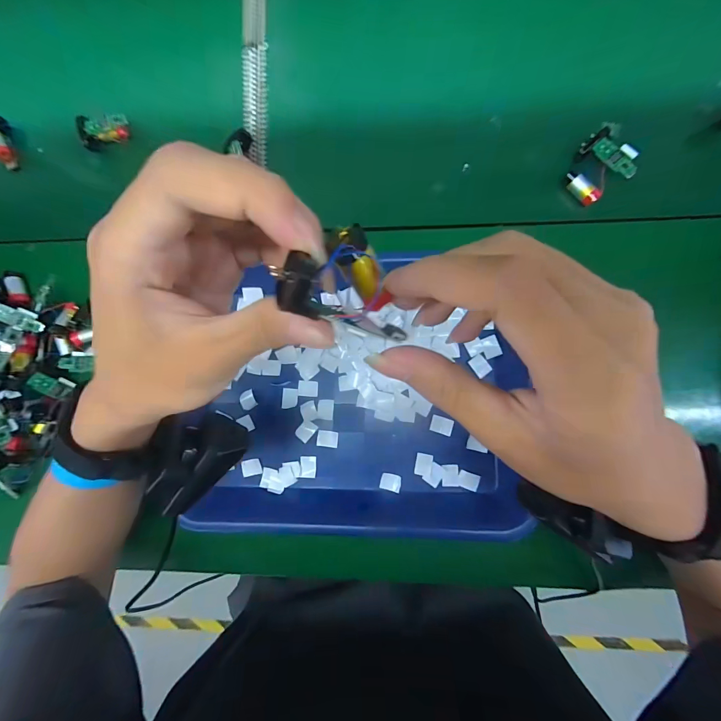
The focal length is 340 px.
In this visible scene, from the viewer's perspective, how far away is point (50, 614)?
22.9 cm

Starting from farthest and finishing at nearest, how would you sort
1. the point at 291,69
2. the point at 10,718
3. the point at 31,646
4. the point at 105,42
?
the point at 105,42, the point at 291,69, the point at 31,646, the point at 10,718

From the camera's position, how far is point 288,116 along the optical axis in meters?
0.405

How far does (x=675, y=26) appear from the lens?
42.8 cm

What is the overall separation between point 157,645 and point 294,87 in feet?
5.109

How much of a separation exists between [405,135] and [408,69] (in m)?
0.065

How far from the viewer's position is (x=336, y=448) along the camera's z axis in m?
0.331

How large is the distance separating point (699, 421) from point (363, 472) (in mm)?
316

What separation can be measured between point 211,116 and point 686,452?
0.785 meters

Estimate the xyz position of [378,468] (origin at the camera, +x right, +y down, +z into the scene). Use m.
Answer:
(0.017, 0.105, 0.327)

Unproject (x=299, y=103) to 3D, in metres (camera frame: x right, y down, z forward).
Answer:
(-0.072, -0.297, 0.401)

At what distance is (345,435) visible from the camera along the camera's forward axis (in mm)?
332

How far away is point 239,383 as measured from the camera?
13.60 inches

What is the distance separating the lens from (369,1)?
1.239 feet

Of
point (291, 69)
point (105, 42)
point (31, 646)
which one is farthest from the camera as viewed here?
point (105, 42)

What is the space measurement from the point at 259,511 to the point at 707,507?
1.083 feet

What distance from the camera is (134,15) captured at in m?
0.498

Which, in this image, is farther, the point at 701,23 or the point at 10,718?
the point at 701,23

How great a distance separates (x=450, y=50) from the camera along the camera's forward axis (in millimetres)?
384

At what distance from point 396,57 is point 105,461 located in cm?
48.7

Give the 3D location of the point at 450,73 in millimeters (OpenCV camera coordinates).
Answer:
(102, -325, 391)

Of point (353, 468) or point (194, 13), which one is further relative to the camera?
point (194, 13)

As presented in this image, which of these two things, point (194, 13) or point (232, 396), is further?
point (194, 13)
